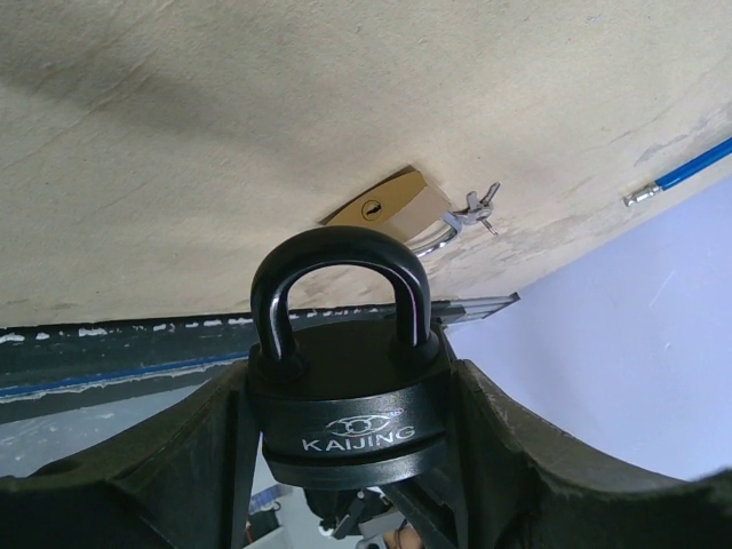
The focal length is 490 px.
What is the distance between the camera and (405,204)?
0.217 m

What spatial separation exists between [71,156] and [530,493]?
0.442ft

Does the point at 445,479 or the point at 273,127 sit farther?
the point at 445,479

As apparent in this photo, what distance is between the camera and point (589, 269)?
2.461 ft

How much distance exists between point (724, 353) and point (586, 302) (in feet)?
0.629

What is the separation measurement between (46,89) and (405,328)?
0.099 meters

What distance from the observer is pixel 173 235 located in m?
0.190

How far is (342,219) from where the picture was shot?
9.05 inches

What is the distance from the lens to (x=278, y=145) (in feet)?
0.543

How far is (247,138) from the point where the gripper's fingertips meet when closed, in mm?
77

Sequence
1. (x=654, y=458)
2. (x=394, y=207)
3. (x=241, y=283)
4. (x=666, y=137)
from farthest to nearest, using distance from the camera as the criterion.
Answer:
(x=654, y=458) → (x=666, y=137) → (x=241, y=283) → (x=394, y=207)

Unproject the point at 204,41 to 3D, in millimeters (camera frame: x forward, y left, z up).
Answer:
(116, 38, 55)

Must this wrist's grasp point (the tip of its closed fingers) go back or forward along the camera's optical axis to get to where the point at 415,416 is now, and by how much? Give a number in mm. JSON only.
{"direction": "back", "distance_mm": 22}

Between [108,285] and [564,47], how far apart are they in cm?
20.3

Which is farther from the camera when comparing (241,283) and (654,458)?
(654,458)

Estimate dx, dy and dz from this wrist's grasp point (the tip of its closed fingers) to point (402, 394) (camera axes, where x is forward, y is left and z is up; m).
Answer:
(-0.027, -0.012, -0.003)

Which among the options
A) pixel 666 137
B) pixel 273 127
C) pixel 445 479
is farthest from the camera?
pixel 666 137

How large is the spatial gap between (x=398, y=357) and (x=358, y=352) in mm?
11

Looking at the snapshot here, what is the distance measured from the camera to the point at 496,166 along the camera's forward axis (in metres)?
0.262

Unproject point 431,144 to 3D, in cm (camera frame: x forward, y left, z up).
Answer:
(20.9, -2.8, 5.5)

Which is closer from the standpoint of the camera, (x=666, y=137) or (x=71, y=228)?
(x=71, y=228)

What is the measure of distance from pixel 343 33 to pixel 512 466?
0.113 metres

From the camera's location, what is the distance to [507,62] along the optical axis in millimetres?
175

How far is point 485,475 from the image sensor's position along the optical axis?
0.089 meters

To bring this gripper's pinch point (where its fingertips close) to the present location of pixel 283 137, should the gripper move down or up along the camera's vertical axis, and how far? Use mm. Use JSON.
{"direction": "up", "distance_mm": 71}

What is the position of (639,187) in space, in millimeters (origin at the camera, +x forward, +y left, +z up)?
(456, -260, 83)

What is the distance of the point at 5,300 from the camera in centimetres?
18.3
